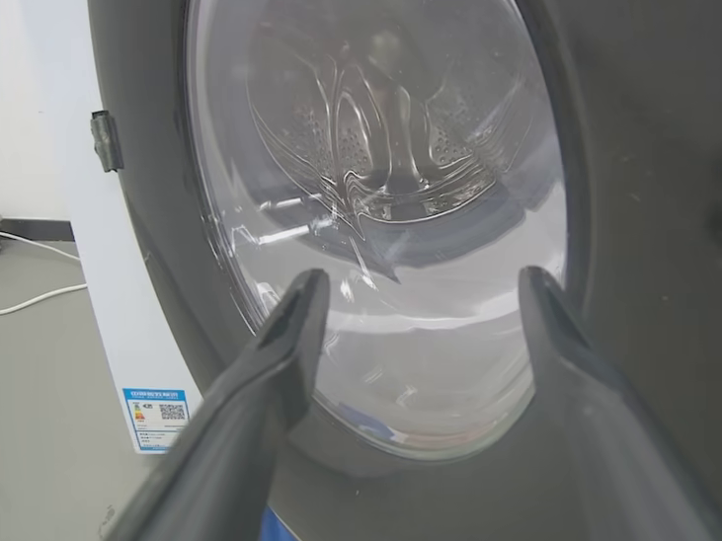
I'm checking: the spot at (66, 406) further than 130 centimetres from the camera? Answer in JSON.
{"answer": false}
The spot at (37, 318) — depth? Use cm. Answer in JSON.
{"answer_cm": 94.4}
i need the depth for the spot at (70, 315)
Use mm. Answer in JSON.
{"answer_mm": 948}
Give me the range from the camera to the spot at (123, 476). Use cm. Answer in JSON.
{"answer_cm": 66.9}
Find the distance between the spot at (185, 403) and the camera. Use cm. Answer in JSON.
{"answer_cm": 61.0}
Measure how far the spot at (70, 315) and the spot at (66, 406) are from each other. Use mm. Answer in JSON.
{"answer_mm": 234}
